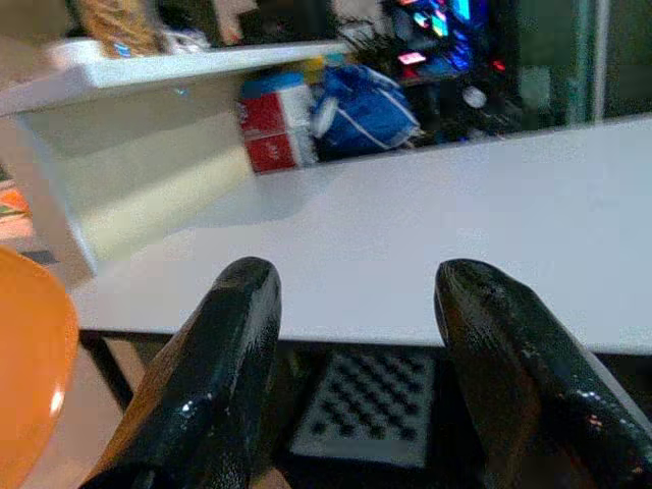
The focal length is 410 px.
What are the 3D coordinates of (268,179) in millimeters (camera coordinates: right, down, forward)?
(-138, -148, 1018)

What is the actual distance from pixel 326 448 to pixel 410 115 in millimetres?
813

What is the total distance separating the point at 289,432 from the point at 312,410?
6.9 centimetres

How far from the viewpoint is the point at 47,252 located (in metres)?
0.742

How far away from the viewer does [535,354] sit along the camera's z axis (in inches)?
2.45

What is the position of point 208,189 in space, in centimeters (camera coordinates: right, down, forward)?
(-28.3, -12.1, 100.4)

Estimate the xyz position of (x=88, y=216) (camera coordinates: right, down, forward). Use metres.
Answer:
(-0.416, -0.040, 0.721)

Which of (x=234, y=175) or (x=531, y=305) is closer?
(x=531, y=305)

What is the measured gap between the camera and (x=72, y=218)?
69.4cm

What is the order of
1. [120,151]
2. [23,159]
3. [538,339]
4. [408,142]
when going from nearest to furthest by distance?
[538,339] < [23,159] < [120,151] < [408,142]

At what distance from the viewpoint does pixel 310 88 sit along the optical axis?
1198 millimetres

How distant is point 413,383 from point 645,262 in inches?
25.35

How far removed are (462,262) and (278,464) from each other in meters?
0.900

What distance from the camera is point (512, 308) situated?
71 mm

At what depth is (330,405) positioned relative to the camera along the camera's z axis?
0.921 metres

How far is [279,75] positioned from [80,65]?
65.1 cm

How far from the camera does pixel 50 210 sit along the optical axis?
0.674 metres

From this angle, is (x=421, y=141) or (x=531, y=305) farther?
(x=421, y=141)

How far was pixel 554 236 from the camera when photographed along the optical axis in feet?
1.428

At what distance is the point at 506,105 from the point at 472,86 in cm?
10.9

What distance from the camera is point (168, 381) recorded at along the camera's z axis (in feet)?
0.198

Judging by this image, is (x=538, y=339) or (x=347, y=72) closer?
(x=538, y=339)

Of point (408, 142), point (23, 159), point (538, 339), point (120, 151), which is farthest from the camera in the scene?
point (408, 142)
